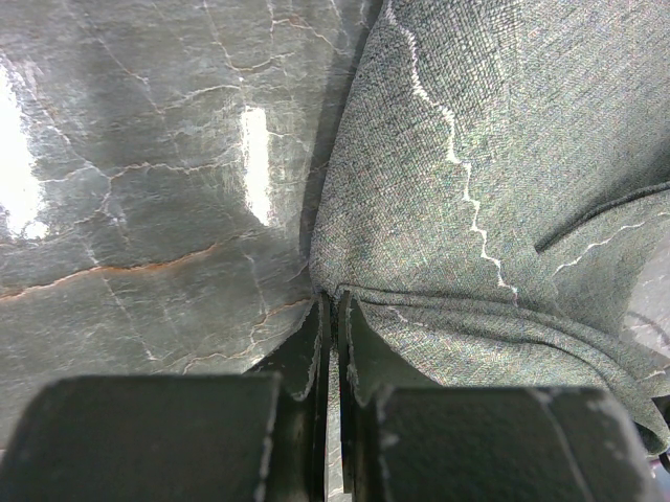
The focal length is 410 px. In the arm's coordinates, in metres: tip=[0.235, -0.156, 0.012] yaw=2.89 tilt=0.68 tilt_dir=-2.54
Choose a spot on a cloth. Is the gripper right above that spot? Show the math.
Cloth: pixel (494, 214)
Where the gripper would land: (328, 297)
Offset right in the image ≈ 0.074 m
Offset up in the image ≈ 0.023 m
Image right, in the arm's axes = (cos(yaw), sin(yaw)) = (cos(2.89), sin(2.89)) = (-0.969, 0.249)
Image up, in the arm's axes = (-sin(yaw), cos(yaw)) = (-0.249, -0.969)
Move = offset right * image right + offset up * image up = 0.074 * (-0.969, 0.249) + 0.023 * (-0.249, -0.969) = (-0.077, -0.004) m
Goal = tip + move = (0.235, -0.156) + (-0.077, -0.004) = (0.158, -0.160) m
Length of the move = sqrt((-0.077)^2 + (-0.004)^2) = 0.077 m
Lined up (within 0.02 m)? 0.077 >= 0.02, so no
